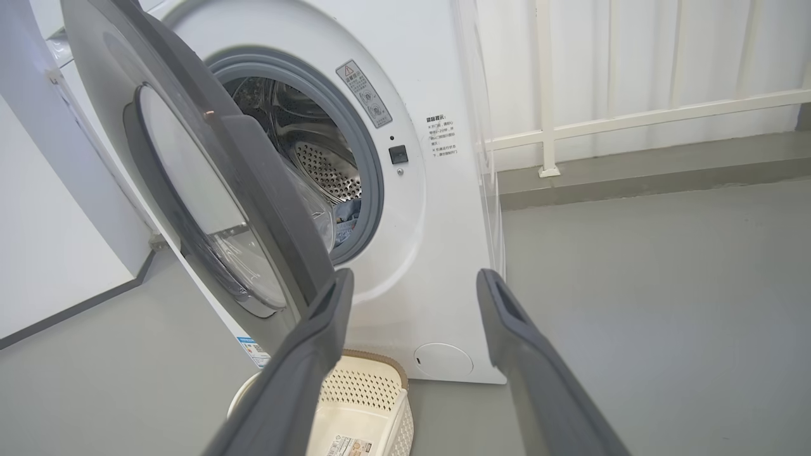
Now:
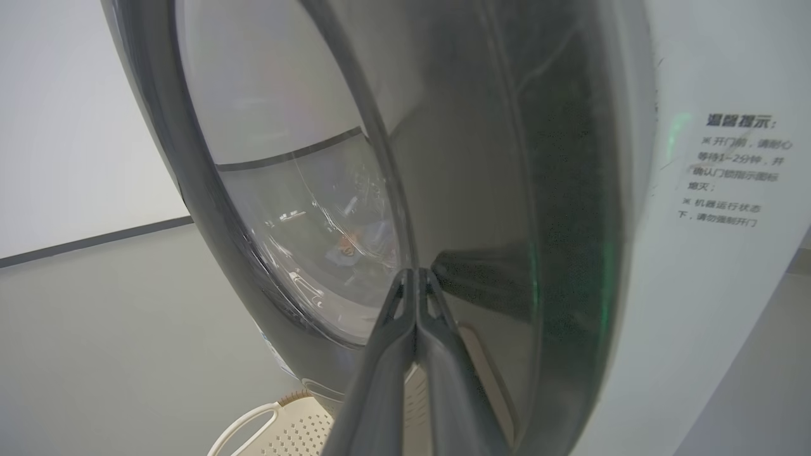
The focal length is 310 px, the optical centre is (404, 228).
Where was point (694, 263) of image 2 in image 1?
[445, 170]
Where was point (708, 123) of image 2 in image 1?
[427, 121]
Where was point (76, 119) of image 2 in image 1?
out of view
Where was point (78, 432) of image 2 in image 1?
out of view
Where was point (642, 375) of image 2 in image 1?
[454, 226]
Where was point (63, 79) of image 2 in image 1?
out of view
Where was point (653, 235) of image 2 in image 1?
[430, 164]
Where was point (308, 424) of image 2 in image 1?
hidden
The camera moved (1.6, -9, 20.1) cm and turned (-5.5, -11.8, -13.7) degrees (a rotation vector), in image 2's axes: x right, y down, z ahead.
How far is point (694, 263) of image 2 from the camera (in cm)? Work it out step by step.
Match in image 1: (445, 170)
Lens distortion: too large to triangulate
Depth by eye ≈ 12.2 cm
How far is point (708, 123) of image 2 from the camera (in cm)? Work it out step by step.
Match in image 1: (427, 121)
Lens distortion: too large to triangulate
Depth by eye ≈ 10.1 cm
